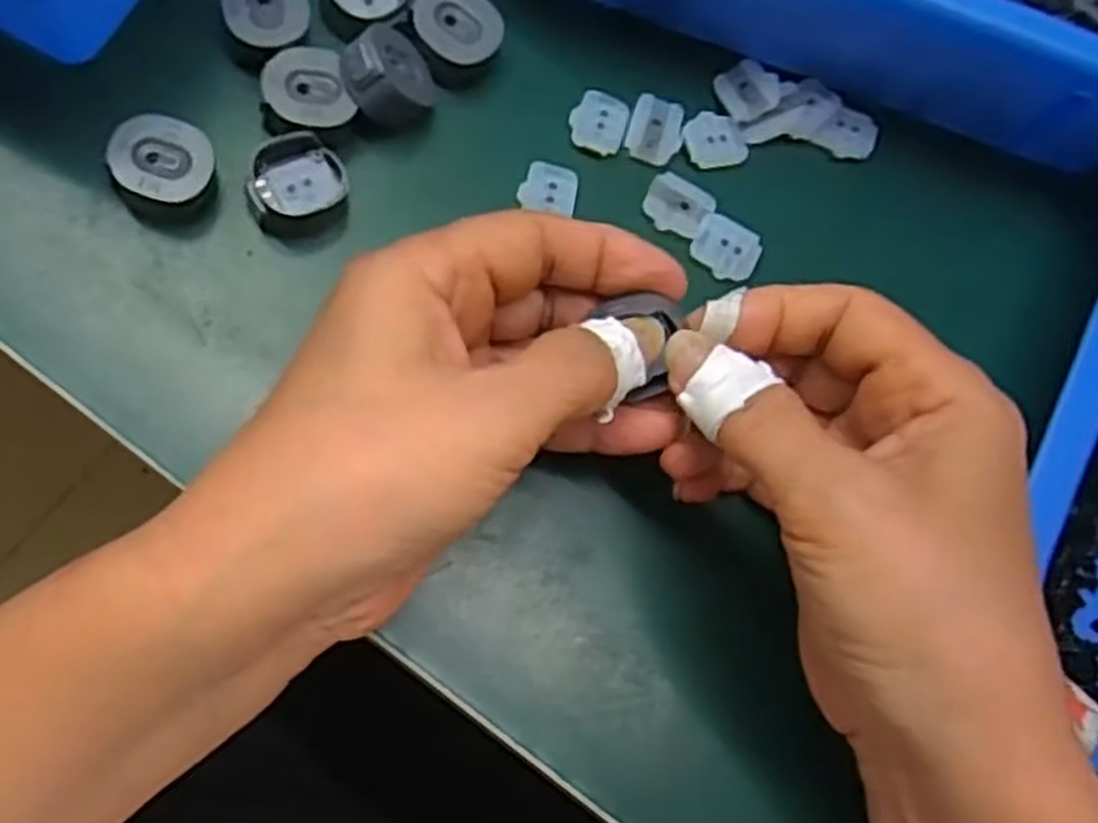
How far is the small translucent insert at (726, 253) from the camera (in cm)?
30.1
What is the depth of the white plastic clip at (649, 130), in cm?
30.5
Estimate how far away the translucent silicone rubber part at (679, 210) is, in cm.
30.2
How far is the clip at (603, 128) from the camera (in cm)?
30.2
